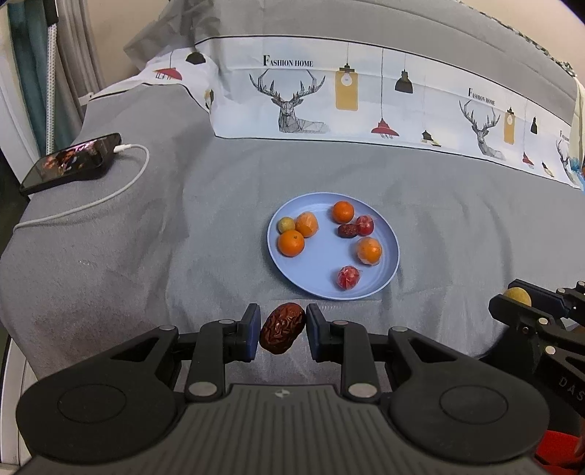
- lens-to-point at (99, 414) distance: 0.042m
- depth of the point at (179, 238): 0.384m
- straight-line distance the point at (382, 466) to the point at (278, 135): 0.633m
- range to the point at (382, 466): 0.036m
